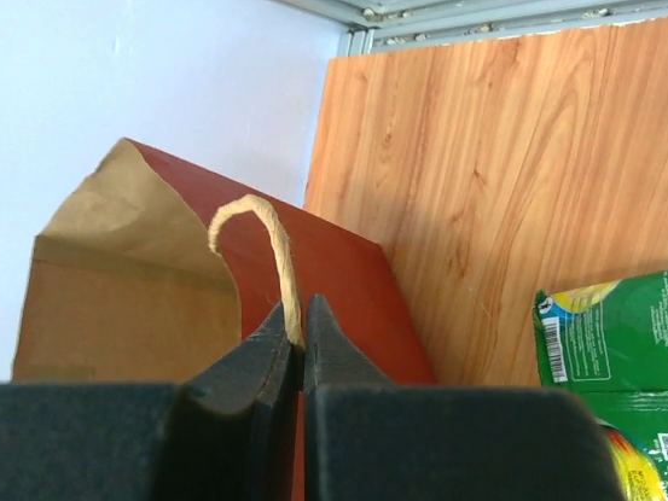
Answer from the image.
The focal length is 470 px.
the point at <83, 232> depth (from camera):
296 mm
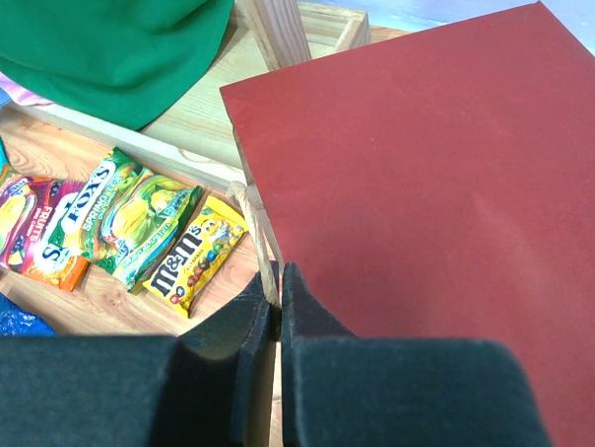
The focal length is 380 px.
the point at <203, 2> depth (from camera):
466 mm
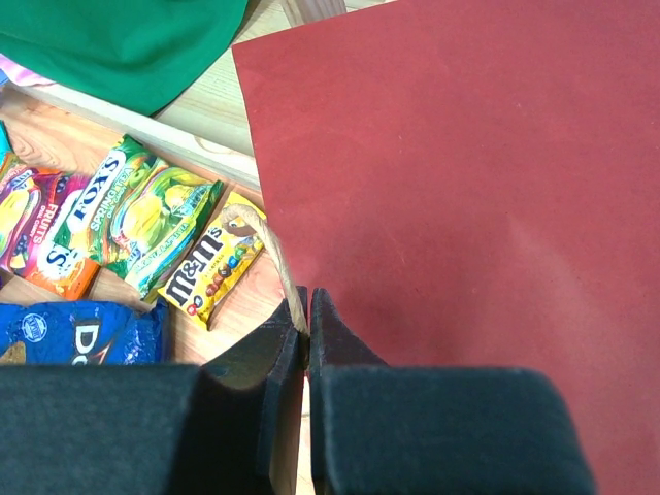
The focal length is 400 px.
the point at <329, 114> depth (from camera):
206 mm
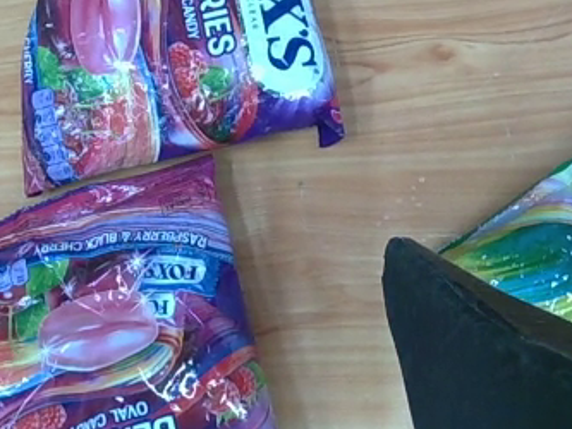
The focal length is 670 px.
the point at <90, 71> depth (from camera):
273 mm
